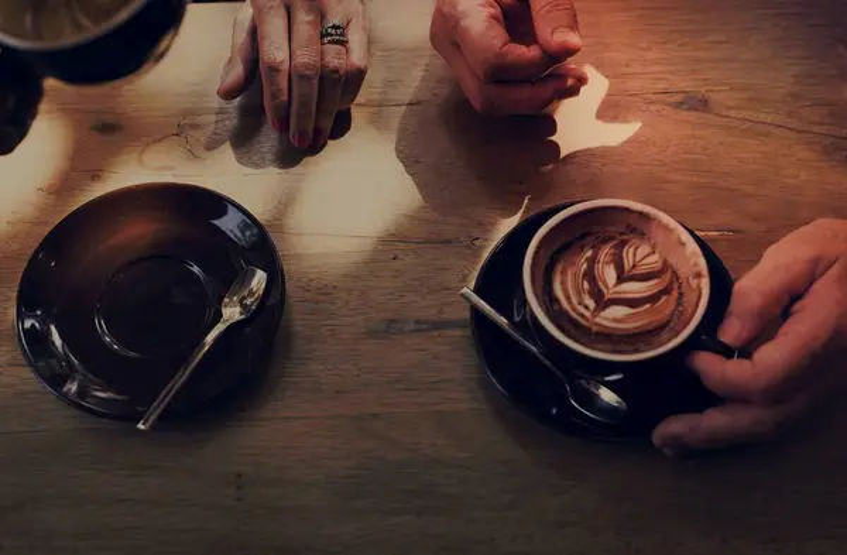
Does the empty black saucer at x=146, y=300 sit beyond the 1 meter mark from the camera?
No
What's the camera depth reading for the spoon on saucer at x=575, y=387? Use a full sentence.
Measured from the camera, the spoon on saucer at x=575, y=387 is 0.673 meters away.
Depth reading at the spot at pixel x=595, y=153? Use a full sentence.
The depth at the spot at pixel x=595, y=153 is 0.762 meters.
